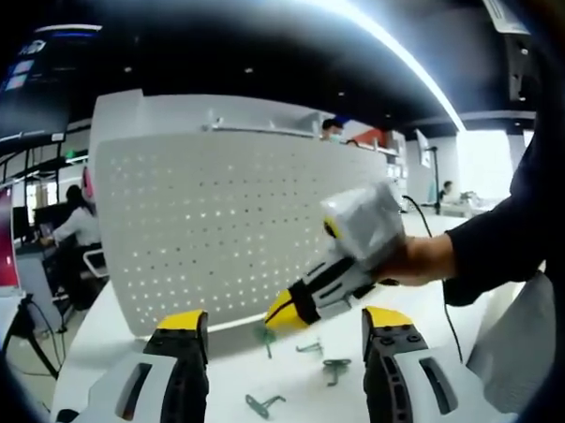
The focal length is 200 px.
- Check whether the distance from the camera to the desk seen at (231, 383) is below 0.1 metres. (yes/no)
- No.
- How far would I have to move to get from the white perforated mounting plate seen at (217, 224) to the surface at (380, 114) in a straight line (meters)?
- 4.35 metres.
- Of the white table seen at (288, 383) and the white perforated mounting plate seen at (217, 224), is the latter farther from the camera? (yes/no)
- Yes.
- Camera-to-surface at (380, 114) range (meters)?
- 3.47 metres.
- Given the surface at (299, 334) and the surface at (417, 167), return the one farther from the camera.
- The surface at (417, 167).
